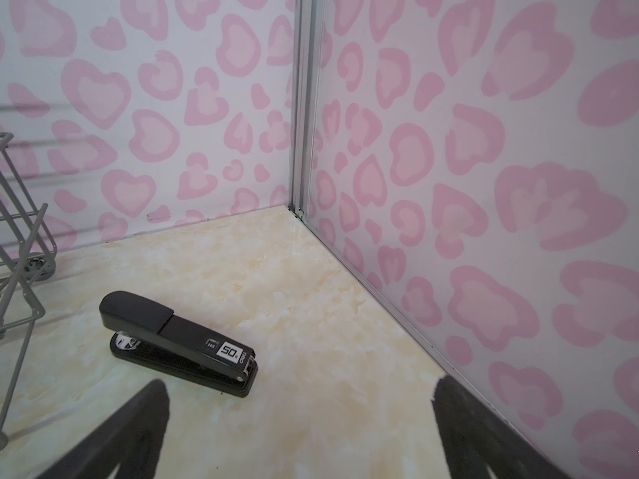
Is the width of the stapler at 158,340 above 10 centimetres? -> No
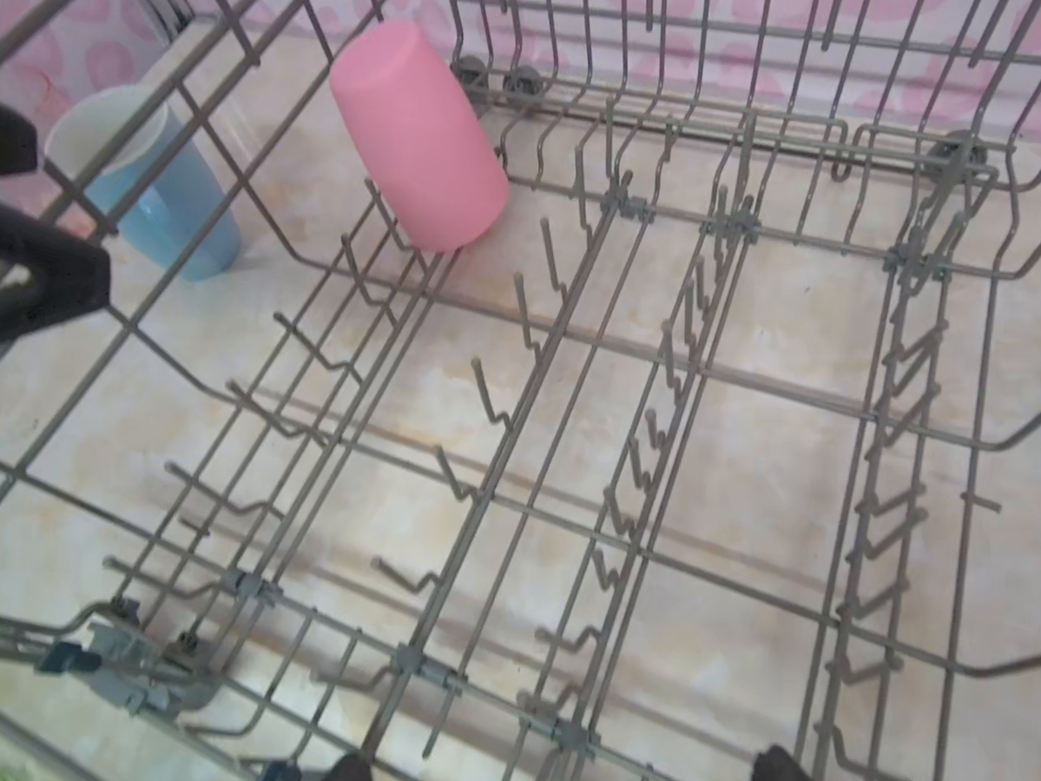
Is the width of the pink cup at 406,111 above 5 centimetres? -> Yes
